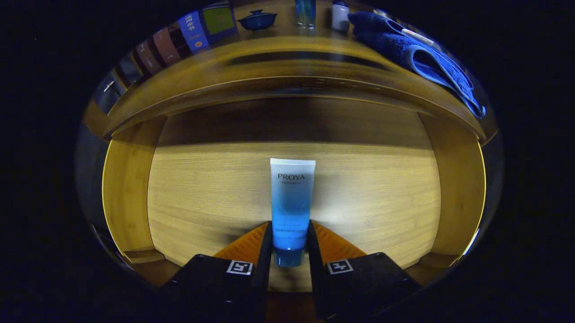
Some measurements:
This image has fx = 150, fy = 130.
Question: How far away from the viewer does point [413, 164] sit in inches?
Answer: Approx. 5.7in.

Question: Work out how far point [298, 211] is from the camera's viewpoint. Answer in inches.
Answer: Approx. 4.8in.

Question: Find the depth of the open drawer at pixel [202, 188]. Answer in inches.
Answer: Approx. 6.0in.

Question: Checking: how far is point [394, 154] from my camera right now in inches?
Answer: Approx. 5.9in.

